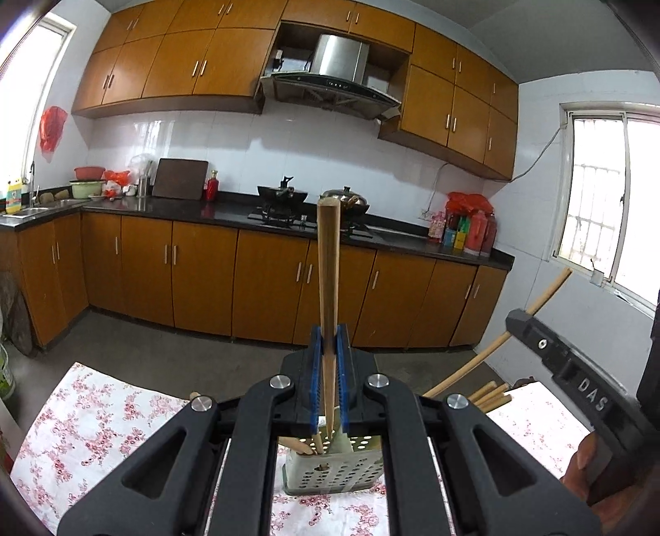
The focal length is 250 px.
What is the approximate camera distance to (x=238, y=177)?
1672 millimetres

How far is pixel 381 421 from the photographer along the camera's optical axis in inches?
2.61

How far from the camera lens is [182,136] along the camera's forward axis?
1489 millimetres

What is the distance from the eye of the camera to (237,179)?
167.5 cm

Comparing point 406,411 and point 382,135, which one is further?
point 382,135

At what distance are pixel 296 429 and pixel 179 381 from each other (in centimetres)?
133.9

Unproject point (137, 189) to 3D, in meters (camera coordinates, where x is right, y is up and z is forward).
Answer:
(-1.447, 0.591, 1.457)

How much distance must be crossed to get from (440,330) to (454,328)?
132mm

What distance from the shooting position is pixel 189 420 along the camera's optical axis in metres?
0.057

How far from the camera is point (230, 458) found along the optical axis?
0.149ft

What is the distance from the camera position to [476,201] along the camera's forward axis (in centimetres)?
182.6

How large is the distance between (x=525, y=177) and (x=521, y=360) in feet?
4.678

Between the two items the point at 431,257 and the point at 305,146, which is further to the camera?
the point at 305,146

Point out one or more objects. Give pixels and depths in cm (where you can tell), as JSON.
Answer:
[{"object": "floral-clothed desk", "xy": [103, 421]}, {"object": "perforated holder", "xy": [334, 474], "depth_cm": 22.3}]

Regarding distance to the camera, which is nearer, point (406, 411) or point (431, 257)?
point (406, 411)

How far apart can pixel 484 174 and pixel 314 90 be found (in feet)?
5.135

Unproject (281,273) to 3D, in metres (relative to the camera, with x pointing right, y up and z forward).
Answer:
(-0.260, -0.028, 1.362)

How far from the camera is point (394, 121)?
1.463 meters
